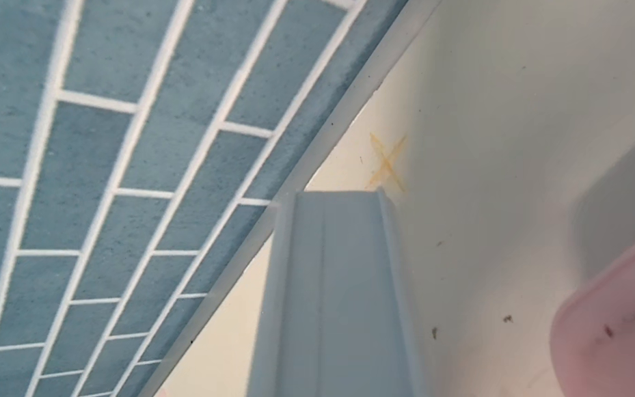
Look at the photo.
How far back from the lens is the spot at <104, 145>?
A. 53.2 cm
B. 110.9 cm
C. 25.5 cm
C.

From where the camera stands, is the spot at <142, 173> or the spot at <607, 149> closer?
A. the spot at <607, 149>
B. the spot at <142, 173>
A.

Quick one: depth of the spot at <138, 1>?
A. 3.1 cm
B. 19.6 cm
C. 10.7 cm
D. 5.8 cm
B.

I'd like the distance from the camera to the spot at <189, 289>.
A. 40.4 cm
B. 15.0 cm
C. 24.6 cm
A.

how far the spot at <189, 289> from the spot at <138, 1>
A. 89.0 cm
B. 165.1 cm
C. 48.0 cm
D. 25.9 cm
D.

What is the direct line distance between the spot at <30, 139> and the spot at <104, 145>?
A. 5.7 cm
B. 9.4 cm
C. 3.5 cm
C.

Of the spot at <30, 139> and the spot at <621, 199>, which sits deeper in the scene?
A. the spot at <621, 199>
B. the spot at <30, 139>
B.

